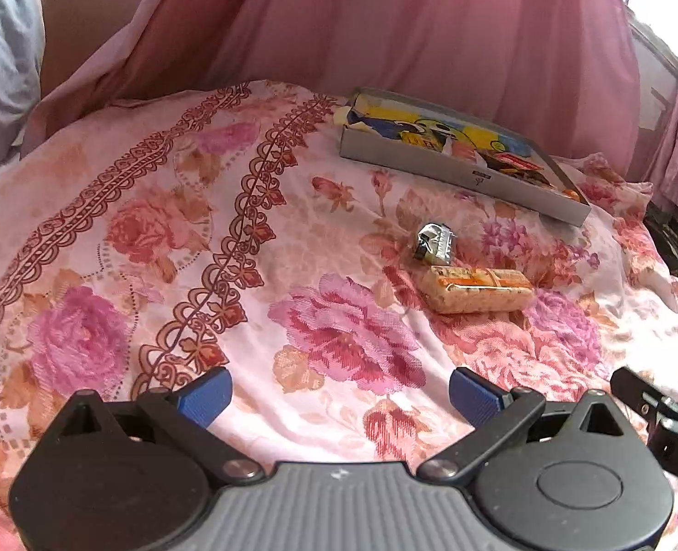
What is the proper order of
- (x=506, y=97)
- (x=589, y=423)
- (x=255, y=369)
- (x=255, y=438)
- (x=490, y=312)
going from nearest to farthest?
(x=589, y=423), (x=255, y=438), (x=255, y=369), (x=490, y=312), (x=506, y=97)

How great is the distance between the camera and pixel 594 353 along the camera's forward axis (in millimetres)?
294

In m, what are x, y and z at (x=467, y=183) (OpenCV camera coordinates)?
(0.152, -0.110, 0.373)

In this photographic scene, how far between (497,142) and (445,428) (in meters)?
0.53

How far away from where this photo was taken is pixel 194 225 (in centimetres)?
29.6

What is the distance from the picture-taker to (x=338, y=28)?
0.56 m

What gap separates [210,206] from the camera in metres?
0.32

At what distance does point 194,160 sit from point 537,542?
408 millimetres

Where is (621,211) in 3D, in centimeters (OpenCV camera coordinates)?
(57.1, -13.6, 50.1)

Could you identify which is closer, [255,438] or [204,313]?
[255,438]

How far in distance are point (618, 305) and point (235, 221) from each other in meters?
0.50

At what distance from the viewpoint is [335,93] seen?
66.4 centimetres

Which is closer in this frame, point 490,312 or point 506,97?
point 490,312

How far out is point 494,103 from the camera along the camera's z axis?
0.62 metres

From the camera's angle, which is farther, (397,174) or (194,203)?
(397,174)

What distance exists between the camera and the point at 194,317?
0.21 m

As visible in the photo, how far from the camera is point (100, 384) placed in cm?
15.3

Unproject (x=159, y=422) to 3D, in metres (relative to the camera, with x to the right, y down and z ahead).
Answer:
(-0.046, 0.037, 0.072)

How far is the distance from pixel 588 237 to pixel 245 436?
1.576 feet

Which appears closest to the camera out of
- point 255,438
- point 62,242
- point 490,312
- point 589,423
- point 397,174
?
point 589,423

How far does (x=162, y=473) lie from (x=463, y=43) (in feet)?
2.52

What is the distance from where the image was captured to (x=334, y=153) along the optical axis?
1.248 ft

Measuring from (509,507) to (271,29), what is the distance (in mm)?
690
